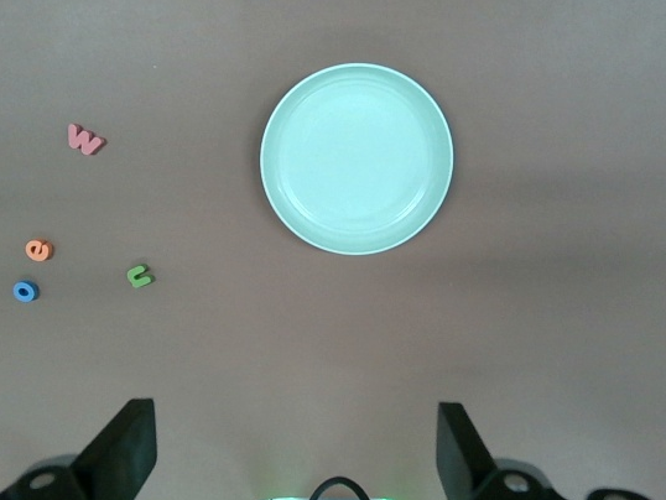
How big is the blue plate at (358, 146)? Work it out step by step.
Physical size: about 19.8 cm
Edges: (260, 159), (452, 159)
Apparent size = 452 - 260 = 192 px
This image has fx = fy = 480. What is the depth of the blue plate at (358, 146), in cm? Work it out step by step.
Distance = focal length * physical size / apparent size = 480 * 19.8 / 192 = 49.5 cm
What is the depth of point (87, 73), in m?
0.492
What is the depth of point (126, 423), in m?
0.130
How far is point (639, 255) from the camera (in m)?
0.548
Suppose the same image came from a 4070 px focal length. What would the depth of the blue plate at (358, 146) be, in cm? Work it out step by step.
Distance = focal length * physical size / apparent size = 4070 * 19.8 / 192 = 419.7 cm
